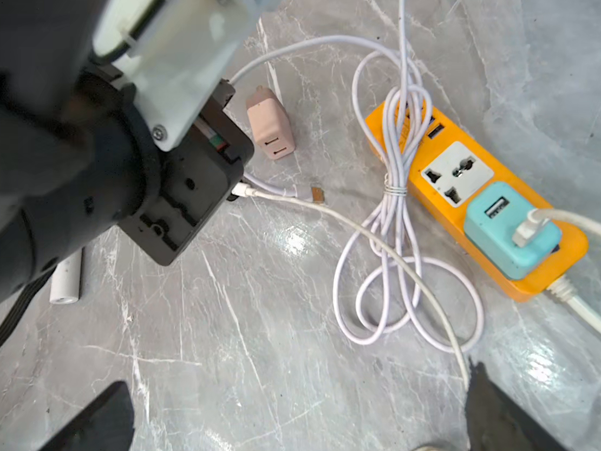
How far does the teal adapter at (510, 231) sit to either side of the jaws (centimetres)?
right 10.4
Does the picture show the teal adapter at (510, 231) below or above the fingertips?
above
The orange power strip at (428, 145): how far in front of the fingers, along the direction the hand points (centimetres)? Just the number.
18.6
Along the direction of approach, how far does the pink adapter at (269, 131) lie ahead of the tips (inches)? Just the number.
9.2
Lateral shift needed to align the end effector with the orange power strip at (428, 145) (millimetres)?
right 89
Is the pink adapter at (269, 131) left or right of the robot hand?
left
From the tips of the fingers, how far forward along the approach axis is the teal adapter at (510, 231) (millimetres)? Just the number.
94
